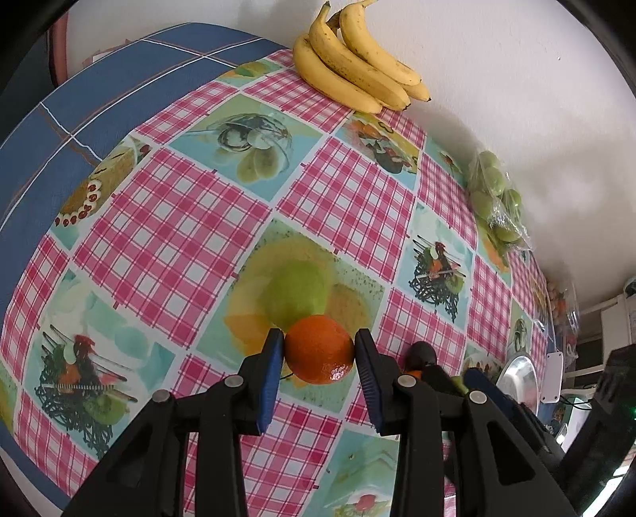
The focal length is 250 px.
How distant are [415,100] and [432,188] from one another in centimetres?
18.1

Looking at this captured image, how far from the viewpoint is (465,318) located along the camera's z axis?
0.243 metres

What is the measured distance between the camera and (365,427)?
16.3cm

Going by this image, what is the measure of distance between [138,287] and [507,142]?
54.9 cm

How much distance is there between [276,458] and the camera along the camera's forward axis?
0.432 ft

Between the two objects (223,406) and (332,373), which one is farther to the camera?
(332,373)

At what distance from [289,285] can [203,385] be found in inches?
3.38

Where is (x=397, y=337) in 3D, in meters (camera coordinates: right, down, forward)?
(0.070, 0.056, 0.199)

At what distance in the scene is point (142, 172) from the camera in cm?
15.2

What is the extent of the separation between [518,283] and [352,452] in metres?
0.398

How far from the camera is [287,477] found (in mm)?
129

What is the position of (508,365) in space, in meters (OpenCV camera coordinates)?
(0.232, 0.111, 0.212)

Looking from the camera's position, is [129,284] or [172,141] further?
[172,141]

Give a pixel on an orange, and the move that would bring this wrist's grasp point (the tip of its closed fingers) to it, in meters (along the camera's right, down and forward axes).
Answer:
(318, 356), offset (0.001, 0.003, -0.024)

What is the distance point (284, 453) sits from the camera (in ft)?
0.444

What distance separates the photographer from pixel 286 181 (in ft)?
0.658

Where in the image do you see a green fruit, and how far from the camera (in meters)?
(295,294), 0.141 meters

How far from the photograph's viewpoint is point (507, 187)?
306 millimetres

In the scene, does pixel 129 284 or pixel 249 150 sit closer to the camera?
pixel 129 284
